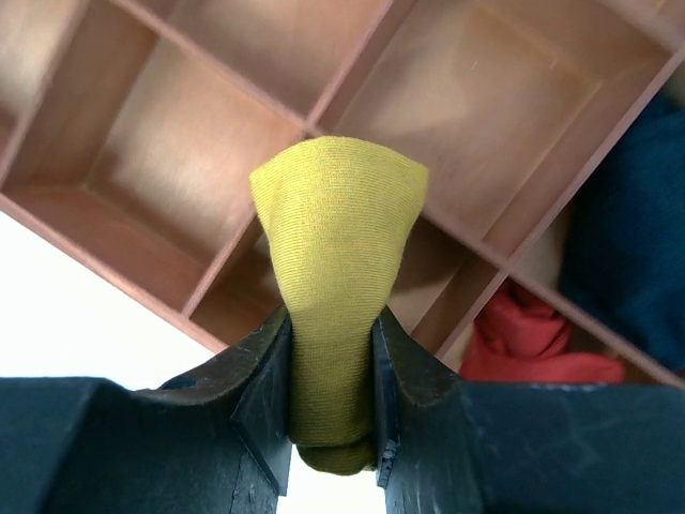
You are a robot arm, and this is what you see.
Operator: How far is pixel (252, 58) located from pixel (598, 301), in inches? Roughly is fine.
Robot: 7 inches
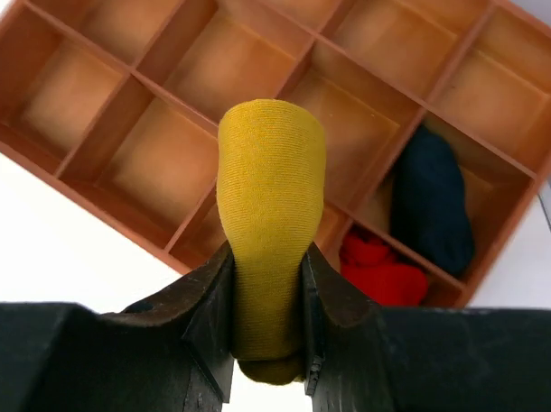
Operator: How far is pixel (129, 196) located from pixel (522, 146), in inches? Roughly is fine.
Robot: 11 inches
